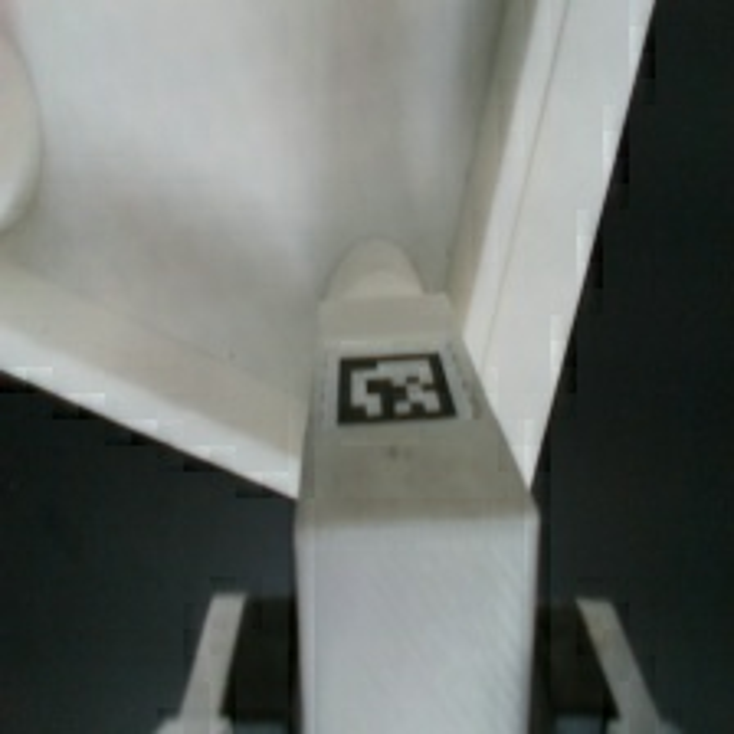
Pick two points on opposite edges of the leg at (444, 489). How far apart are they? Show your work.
True size ≈ 3.2 cm
Edge pixels: (303, 489), (529, 489)
Size in pixels = 529 - 303 = 226 px
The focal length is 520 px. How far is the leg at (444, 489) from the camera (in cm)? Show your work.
Distance = focal length × true size / size in pixels = 520 × 3.2 / 226 = 7.4 cm
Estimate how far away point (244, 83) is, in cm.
14.8
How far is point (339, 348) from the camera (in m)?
0.110
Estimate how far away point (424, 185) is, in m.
0.157
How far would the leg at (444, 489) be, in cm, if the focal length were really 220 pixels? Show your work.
Distance = focal length × true size / size in pixels = 220 × 3.2 / 226 = 3.1 cm
